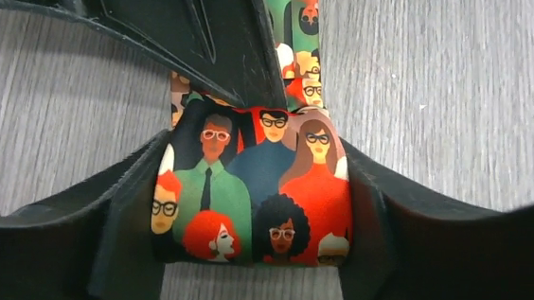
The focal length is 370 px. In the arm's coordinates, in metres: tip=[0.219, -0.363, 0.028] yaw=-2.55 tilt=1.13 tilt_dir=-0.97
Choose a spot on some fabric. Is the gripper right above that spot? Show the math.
Fabric: pixel (270, 205)
Where the gripper would land: (251, 142)
Error right in the image ~ 0.007 m
Error up in the image ~ -0.024 m
Image right, in the arm's axes = (cos(yaw), sin(yaw)) = (cos(-2.55), sin(-2.55)) = (-0.830, -0.558)
Image up, in the arm's axes = (-sin(yaw), cos(yaw)) = (0.558, -0.830)
Move = error right * image right + error up * image up = 0.007 * (-0.830, -0.558) + (-0.024) * (0.558, -0.830) = (-0.019, 0.016) m
Goal = tip + move = (0.219, -0.363) + (-0.019, 0.016) = (0.200, -0.347) m
Distance to move = sqrt((-0.019)**2 + 0.016**2) = 0.025 m
Lined up (within 0.02 m)? 0.025 >= 0.02, so no
